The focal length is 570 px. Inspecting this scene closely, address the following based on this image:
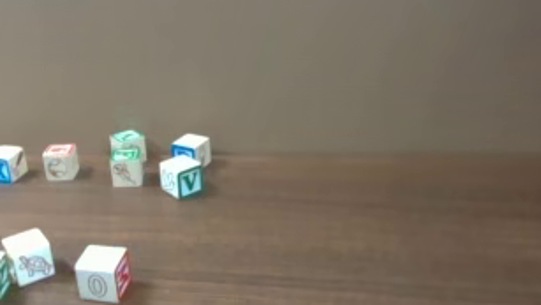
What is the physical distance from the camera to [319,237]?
0.483 meters

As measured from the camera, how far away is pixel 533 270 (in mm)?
447

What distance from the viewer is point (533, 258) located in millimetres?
461

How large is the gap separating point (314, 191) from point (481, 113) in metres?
0.196

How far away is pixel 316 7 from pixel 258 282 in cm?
28.5

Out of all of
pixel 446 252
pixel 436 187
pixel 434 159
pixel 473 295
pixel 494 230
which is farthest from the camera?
pixel 434 159

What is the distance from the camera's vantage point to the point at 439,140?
24.96 inches

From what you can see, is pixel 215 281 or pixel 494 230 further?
pixel 494 230

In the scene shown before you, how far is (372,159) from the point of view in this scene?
0.620 meters

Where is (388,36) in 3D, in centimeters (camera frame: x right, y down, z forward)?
(11.1, -11.3, 58.8)

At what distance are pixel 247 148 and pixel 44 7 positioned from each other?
0.870 ft

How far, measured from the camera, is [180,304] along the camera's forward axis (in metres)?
0.398

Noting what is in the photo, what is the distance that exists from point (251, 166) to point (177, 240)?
0.504 feet

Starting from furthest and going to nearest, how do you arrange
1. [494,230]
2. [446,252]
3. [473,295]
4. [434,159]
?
[434,159] > [494,230] > [446,252] > [473,295]

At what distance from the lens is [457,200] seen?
0.542 m

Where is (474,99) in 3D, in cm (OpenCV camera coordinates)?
(19.8, -5.2, 61.5)

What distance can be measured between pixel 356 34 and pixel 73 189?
1.052 ft

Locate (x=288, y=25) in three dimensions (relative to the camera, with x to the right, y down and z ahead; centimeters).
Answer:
(1.5, -12.6, 58.3)

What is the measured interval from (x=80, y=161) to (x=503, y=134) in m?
0.445

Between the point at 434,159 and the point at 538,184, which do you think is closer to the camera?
the point at 538,184

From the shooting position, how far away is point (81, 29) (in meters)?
0.581

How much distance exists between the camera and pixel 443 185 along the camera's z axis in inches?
22.31

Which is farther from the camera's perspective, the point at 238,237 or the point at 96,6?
the point at 96,6
